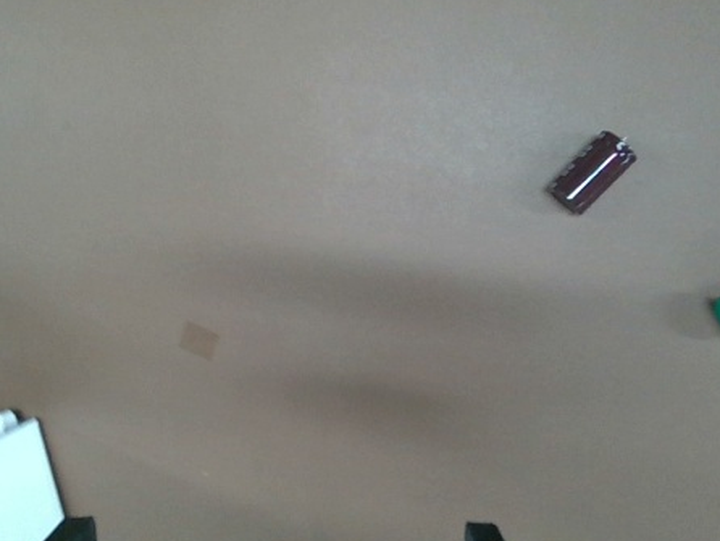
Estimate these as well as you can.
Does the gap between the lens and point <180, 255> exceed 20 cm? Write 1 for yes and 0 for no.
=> 1
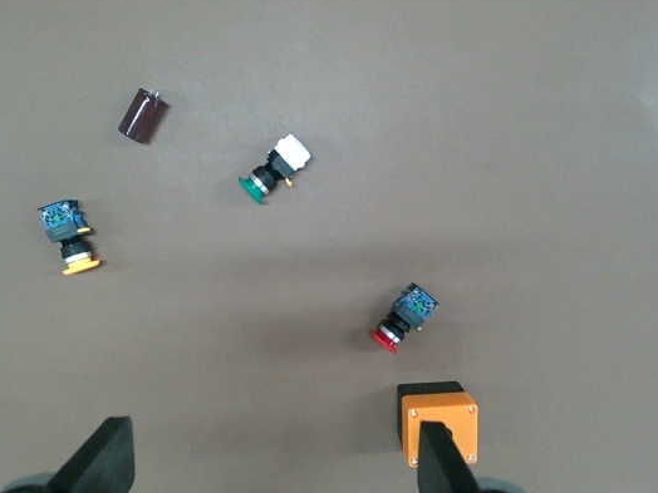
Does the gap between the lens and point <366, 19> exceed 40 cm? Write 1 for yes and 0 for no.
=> 1
